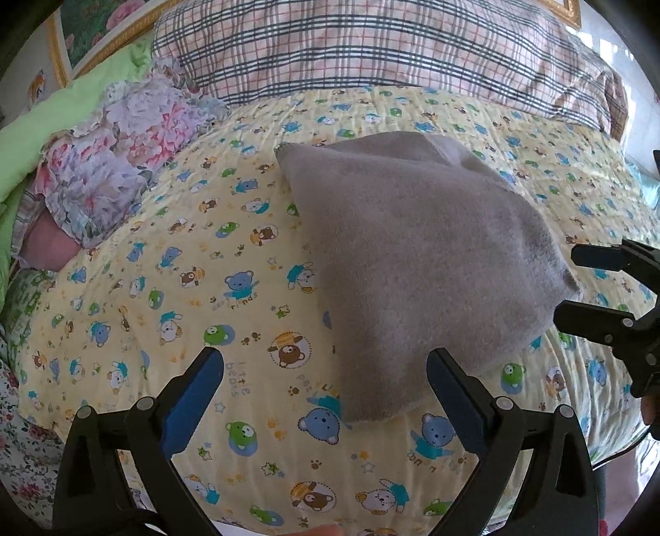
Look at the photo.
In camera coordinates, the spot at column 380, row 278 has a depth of 0.16 metres.
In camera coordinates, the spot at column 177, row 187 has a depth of 0.35 metres.
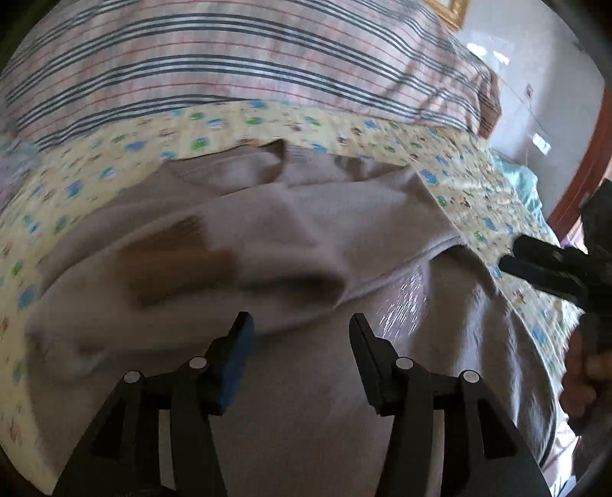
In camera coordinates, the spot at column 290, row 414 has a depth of 0.13 metres.
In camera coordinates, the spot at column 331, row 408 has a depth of 0.14 metres.
